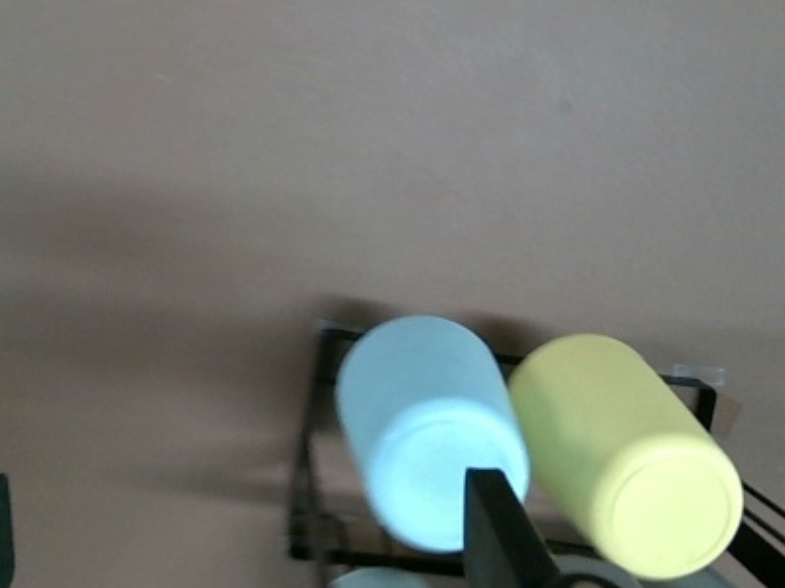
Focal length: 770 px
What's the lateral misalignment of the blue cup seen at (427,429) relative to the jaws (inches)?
right by 2.3

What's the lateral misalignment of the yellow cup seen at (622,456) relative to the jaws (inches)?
right by 5.0

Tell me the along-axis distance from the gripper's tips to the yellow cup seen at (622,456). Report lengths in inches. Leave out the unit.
4.0

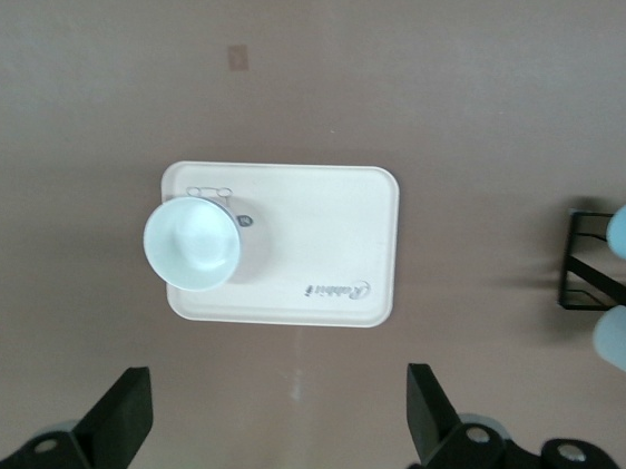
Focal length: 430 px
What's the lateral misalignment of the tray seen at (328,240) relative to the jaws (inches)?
right by 1.4

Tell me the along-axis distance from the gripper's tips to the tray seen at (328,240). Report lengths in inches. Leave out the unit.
16.1

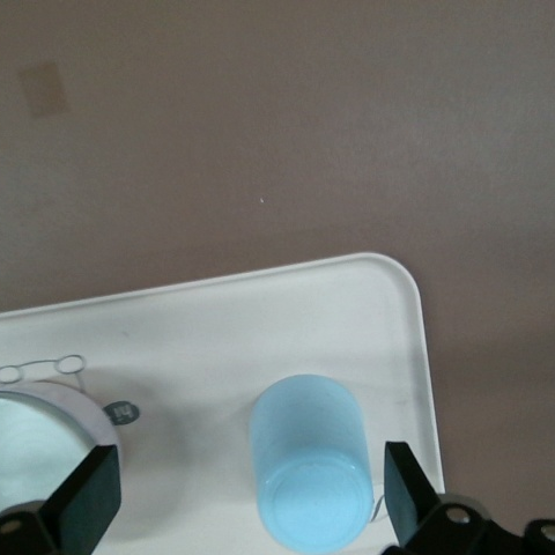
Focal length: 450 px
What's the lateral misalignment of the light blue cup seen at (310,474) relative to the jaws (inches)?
right by 0.9

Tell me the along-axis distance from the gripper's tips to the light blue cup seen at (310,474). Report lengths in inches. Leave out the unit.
1.6

